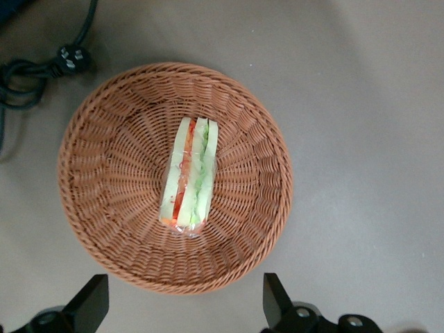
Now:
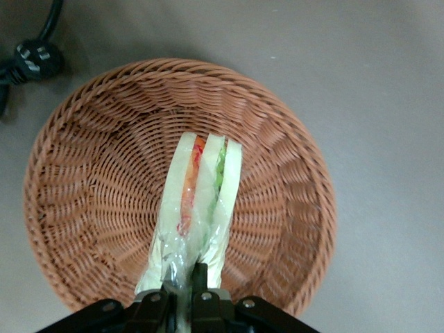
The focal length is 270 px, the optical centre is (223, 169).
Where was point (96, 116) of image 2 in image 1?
[117, 103]
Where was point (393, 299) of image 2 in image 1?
[341, 254]
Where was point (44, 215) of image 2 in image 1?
[73, 177]
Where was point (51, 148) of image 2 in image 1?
[82, 125]
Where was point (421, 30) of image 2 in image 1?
[357, 50]
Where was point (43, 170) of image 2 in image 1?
[75, 142]
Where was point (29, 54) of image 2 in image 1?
[68, 55]
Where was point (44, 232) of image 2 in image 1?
[71, 191]
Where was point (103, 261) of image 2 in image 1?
[113, 220]
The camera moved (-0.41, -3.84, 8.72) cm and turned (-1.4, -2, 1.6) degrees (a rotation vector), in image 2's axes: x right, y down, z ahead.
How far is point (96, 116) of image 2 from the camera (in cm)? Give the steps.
In image 1: (117, 103)
Lens distortion: small
Corrected for the turn = (117, 103) rotated by (1.4, 2, -1.6) degrees = (125, 100)
Shift in x = 125 − 96 = 29 px
Pixels from centre = 125 − 223 = -98 px
Depth = (focal length × move right − pixels from centre × move ahead) / shift = (270 × (-0.41) − (-98) × 8.72) / 29 = (-110.7 − (-854.56)) / 29 = 743.86 / 29 = 25.7 cm
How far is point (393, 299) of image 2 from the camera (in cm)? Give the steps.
In image 1: (341, 254)
Lens distortion: small
Corrected for the turn = (341, 254) rotated by (1.4, 2, -1.6) degrees = (354, 245)
Shift in y = 245 − 299 = -54 px
Pixels from centre = 245 − 169 = 76 px
Depth = (focal length × move down − pixels from centre × move ahead) / shift = (270 × (-3.84) − 76 × 8.72) / (-54) = (-1036.8 − 662.72) / (-54) = -1699.52 / (-54) = 31.5 cm
